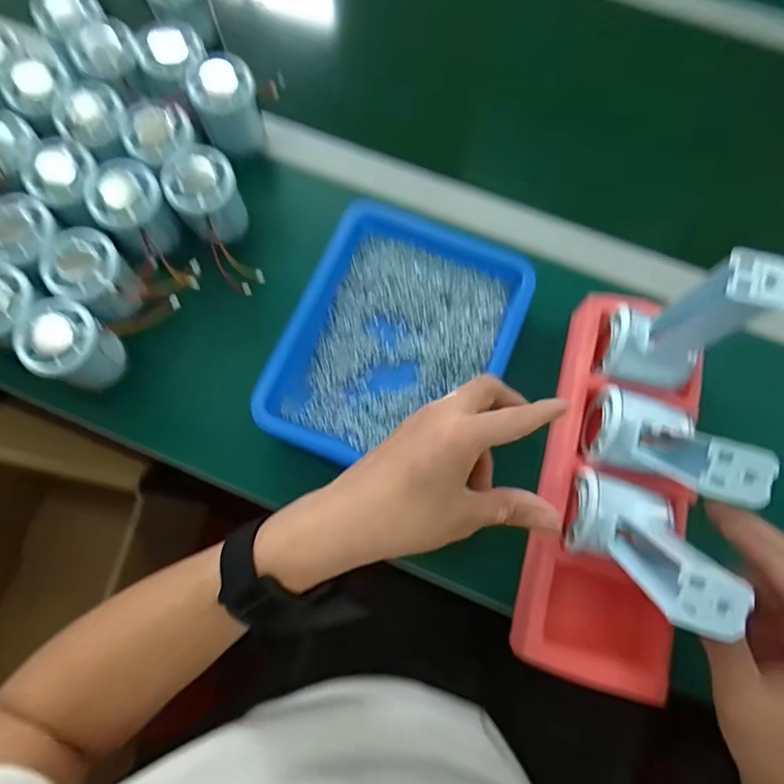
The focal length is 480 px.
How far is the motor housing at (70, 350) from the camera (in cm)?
38.1
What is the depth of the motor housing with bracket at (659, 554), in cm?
27.9
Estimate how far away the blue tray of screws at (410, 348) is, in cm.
40.8
